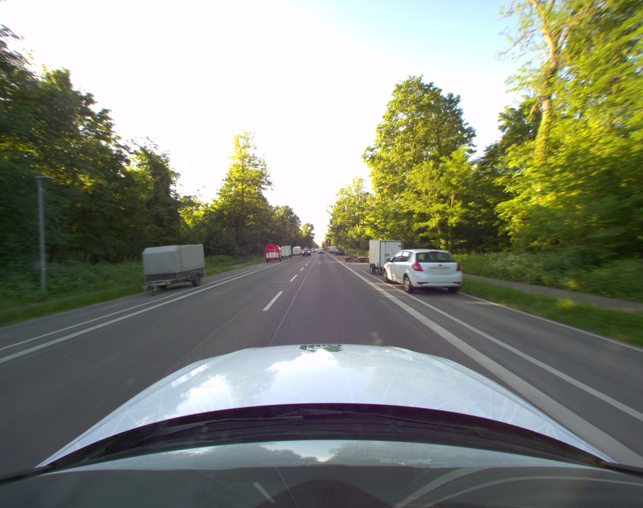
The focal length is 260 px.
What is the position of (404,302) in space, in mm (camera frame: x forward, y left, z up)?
(7378, -2337, -1348)

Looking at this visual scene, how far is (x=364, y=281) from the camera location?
12187 mm

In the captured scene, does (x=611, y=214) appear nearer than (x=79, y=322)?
No

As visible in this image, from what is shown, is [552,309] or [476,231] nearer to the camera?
[552,309]

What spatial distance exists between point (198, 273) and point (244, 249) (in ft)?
101

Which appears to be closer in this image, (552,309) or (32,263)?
(552,309)

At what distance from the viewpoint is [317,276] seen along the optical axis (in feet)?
46.5

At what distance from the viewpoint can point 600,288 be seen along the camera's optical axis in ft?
27.1

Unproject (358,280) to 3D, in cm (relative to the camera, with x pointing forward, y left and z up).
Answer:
(1248, -176, -123)

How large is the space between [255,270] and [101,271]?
9.57 m

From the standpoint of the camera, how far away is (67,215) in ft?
57.1

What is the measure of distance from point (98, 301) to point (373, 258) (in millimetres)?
13376

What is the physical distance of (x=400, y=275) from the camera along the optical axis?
9512 millimetres

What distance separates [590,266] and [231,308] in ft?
39.4

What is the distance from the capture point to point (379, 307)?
21.8 feet

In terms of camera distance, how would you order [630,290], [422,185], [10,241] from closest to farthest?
[630,290] → [10,241] → [422,185]

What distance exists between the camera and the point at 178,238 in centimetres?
2634

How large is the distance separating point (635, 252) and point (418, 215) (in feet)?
58.2

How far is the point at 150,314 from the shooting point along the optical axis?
6664mm

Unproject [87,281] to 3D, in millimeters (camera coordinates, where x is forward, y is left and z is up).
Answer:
(13447, 12339, -1428)

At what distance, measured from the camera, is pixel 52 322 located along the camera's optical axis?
257 inches

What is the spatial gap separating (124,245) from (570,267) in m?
28.4

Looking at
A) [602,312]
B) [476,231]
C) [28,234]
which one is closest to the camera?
[602,312]
